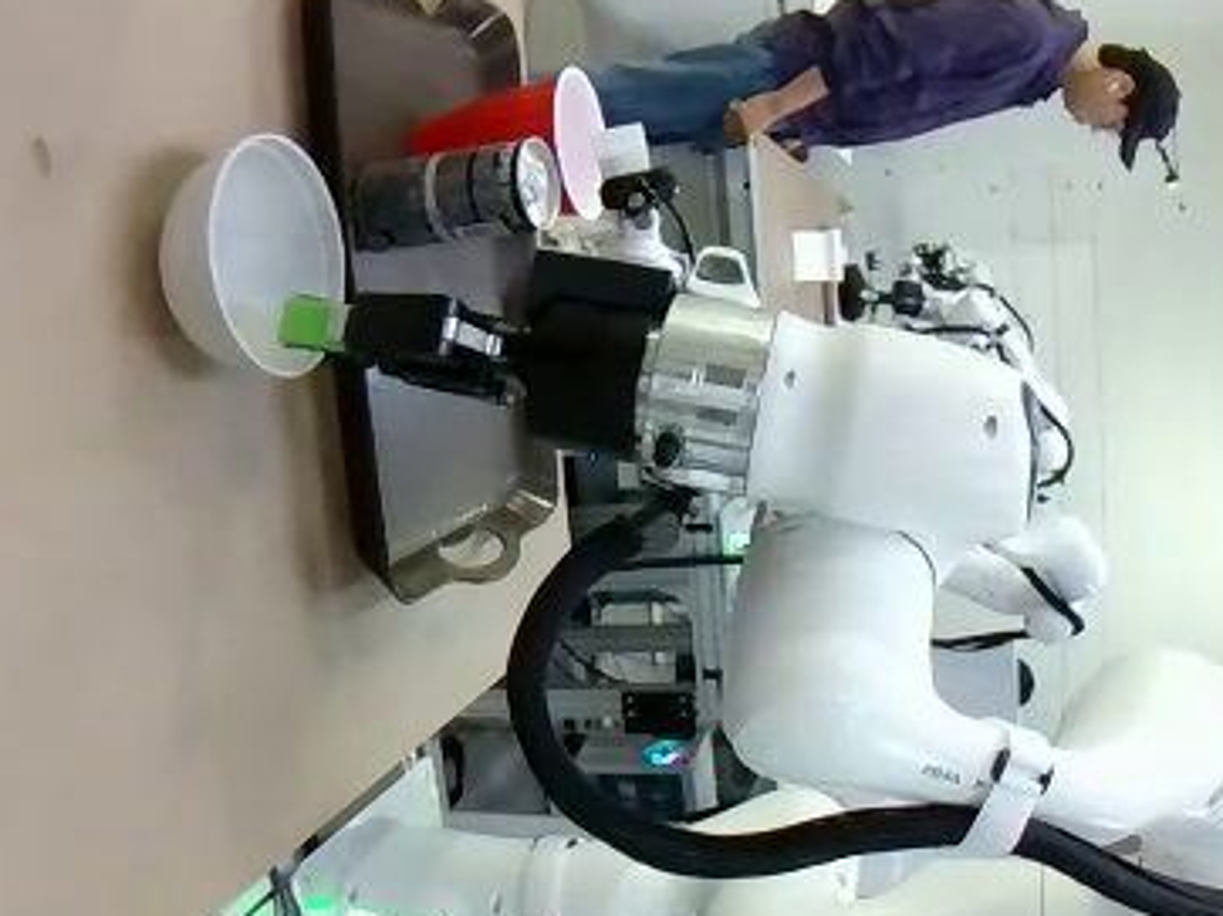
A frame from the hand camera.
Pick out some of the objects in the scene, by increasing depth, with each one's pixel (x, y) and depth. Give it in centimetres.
1. metal can: [515, 187]; 62.2 cm
2. red plastic cup: [565, 113]; 69.8 cm

